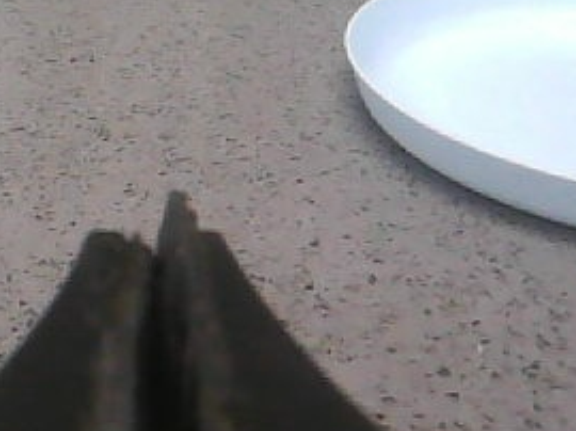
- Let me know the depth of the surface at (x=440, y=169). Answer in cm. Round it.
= 31
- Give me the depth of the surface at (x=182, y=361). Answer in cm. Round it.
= 10
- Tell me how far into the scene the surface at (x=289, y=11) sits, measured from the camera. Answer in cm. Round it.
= 44
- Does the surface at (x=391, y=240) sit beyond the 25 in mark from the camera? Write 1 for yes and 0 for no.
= 0
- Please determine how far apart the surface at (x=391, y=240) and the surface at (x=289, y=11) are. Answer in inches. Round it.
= 7
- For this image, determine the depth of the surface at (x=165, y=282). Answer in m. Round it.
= 0.11
